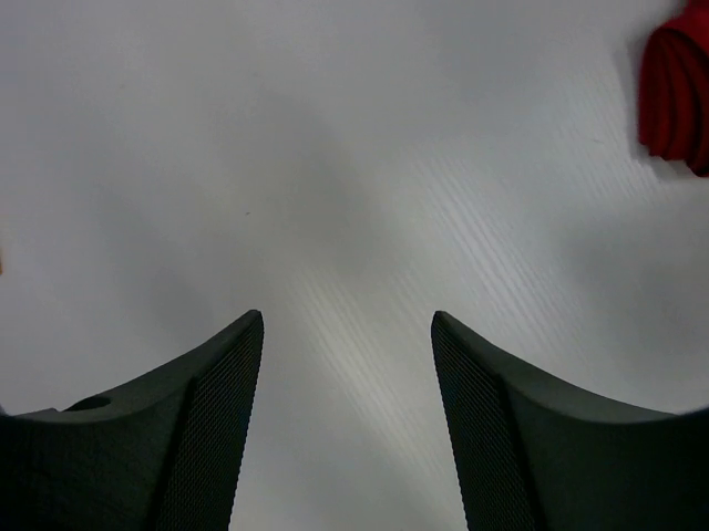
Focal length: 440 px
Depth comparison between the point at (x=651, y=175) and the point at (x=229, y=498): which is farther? The point at (x=651, y=175)
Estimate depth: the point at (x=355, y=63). Around 25.4 centimetres
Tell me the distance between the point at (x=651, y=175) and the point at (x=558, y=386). Around 22.8 centimetres
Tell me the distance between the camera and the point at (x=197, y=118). Around 26.5 centimetres
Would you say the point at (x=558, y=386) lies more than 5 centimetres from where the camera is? Yep
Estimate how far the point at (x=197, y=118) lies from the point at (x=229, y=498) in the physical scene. Around 22.5 centimetres
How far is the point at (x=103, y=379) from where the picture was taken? Around 29.6 centimetres
